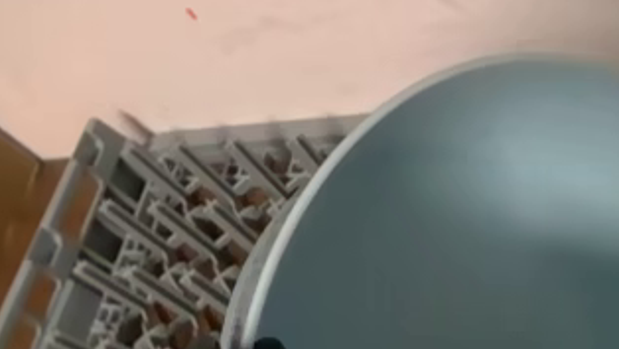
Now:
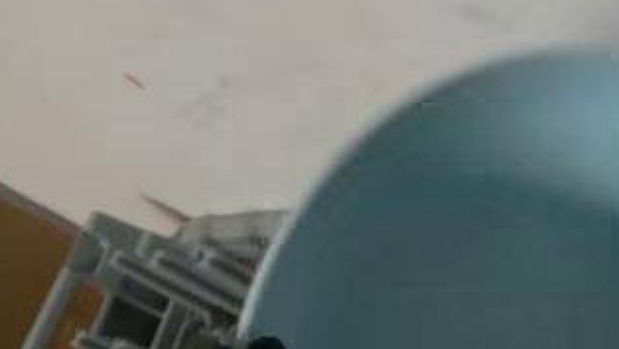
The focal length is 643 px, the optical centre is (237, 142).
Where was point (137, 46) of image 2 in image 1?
out of view
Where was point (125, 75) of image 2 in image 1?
[185, 10]
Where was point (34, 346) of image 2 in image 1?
[54, 213]
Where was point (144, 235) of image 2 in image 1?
[127, 141]
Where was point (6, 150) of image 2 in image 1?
[1, 65]
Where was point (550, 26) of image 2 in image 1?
[480, 10]
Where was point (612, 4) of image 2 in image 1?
[511, 3]
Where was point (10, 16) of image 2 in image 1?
out of view
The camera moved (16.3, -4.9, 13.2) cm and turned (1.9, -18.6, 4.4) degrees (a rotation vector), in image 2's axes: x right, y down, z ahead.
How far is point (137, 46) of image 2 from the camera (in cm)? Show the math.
In image 1: out of view, so can't triangulate
Depth by eye ≈ 29.4 cm
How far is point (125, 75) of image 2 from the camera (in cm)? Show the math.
In image 1: (185, 10)
Lens distortion: small
Corrected for the turn = (185, 10) rotated by (-1.9, 18.6, -4.4) degrees = (387, 26)
Disparity in x = 387 - 125 = 262 px
Pixels from centre = 387 - 237 = 150 px
Depth = (focal length * move right - pixels from centre * move ahead) / disparity = (643 * 16.3 - 150 * 13.2) / 262 = (10480.9 - 1980) / 262 = 8500.9 / 262 = 32.4 cm
